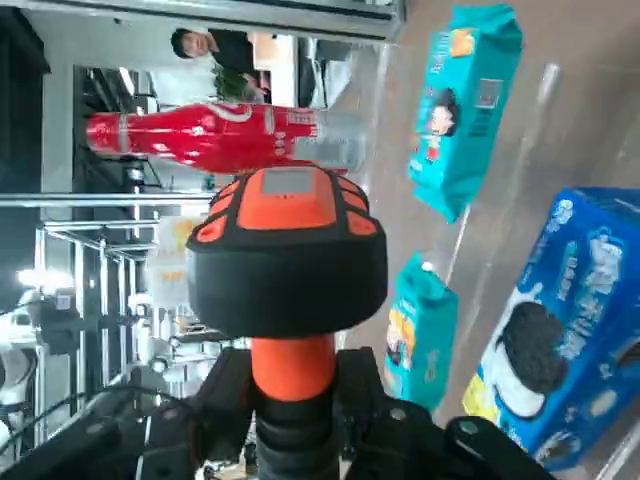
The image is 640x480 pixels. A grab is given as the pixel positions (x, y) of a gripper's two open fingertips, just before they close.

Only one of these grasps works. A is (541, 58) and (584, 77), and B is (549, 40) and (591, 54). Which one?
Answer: A

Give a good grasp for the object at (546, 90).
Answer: [[539, 73], [568, 89]]

